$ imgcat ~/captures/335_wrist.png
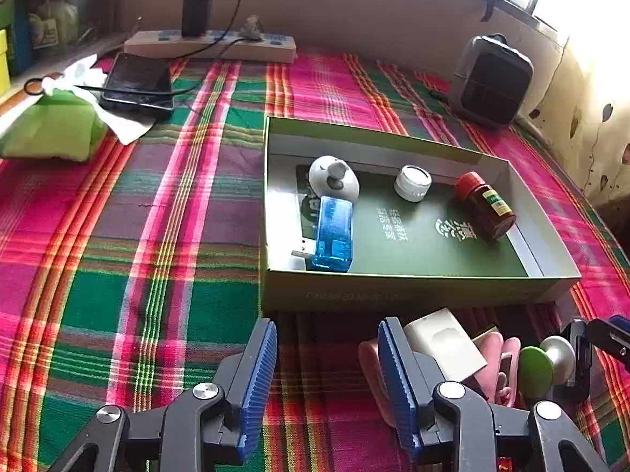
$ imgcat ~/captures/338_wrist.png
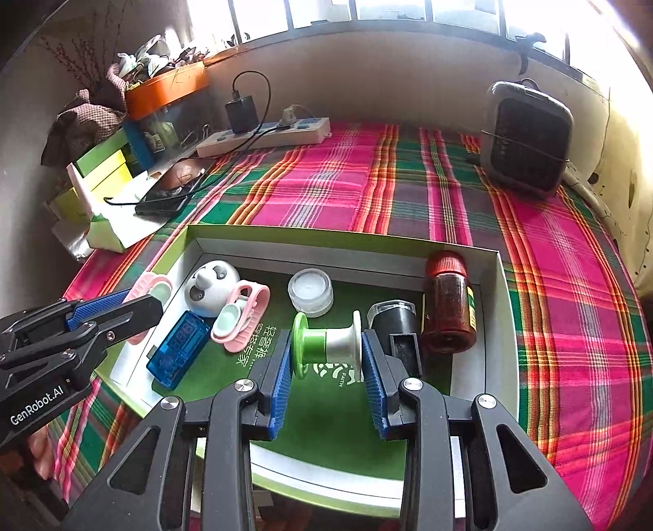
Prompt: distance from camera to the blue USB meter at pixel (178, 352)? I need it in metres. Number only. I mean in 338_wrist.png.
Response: 0.138

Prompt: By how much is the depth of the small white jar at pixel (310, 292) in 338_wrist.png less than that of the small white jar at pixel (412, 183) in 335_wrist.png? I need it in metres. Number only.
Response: 0.101

